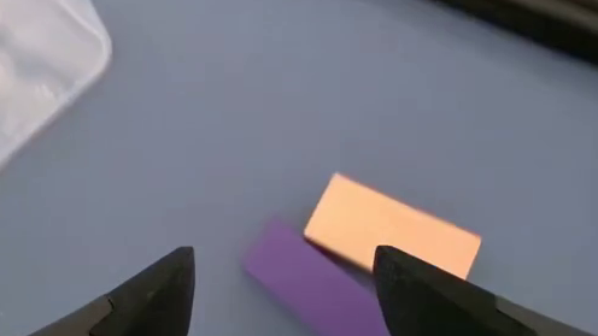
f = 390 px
In which horizontal direction in the image should the gripper be moved to increase its clearance from the salmon-orange block at <362, 220>? Answer: Left.
The purple block at <330, 301> stays still: does the gripper need to go right to line up with it? Answer: Yes.
Up or down in the image: which way must the purple block at <330, 301> move to reach the salmon-orange block at <362, 220>? Answer: Up.
